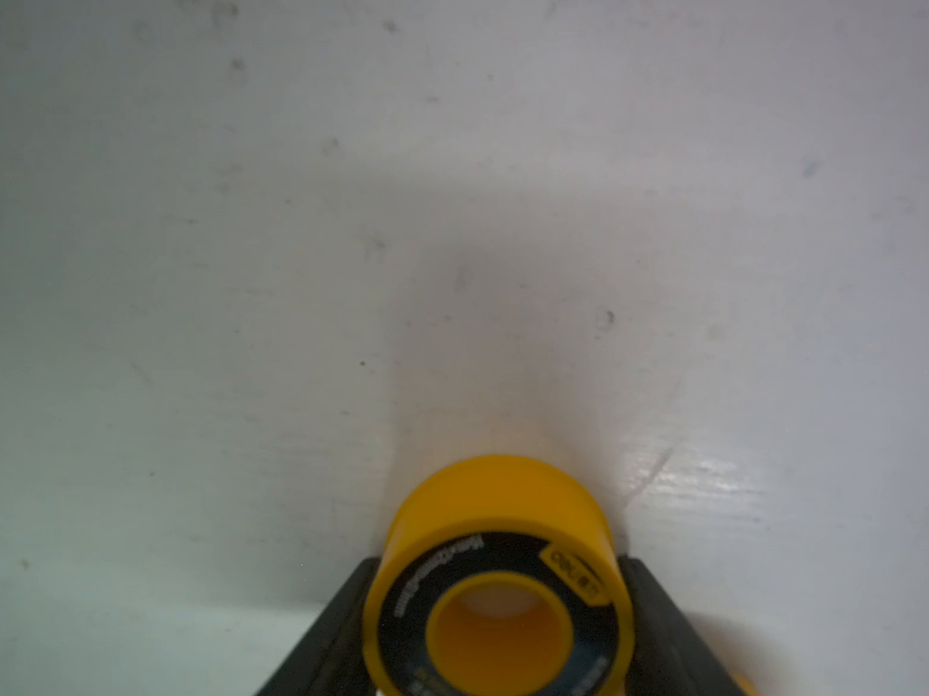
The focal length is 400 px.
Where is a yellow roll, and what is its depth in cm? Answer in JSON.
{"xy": [505, 563], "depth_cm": 7.4}
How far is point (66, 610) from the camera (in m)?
0.098
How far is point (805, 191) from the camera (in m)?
0.073
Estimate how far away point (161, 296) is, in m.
0.078
